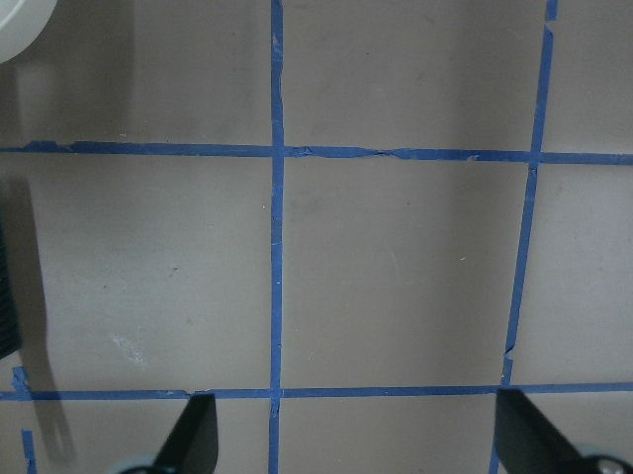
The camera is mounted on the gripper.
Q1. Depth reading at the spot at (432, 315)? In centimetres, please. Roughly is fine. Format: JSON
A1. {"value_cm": 45}

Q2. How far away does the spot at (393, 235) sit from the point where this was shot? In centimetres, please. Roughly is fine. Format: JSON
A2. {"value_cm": 43}

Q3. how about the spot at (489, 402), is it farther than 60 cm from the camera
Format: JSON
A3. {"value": false}

